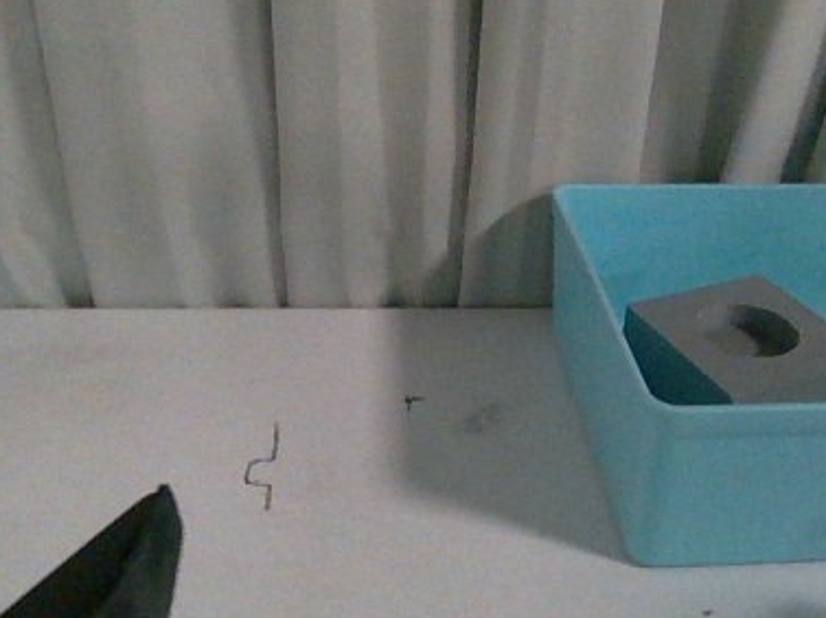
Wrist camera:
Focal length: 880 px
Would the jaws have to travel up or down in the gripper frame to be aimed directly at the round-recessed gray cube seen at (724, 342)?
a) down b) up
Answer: a)
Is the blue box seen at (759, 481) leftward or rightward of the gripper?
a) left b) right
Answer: b)
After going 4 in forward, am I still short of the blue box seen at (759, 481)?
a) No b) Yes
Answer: b)
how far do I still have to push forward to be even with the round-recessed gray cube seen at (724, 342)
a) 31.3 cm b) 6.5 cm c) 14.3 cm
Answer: a)
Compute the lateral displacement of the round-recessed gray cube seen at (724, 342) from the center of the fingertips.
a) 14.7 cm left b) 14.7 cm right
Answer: b)
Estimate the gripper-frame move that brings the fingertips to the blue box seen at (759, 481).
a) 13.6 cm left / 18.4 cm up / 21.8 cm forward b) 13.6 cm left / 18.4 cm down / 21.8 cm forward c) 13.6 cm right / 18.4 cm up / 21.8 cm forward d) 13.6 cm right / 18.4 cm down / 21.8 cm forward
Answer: d)
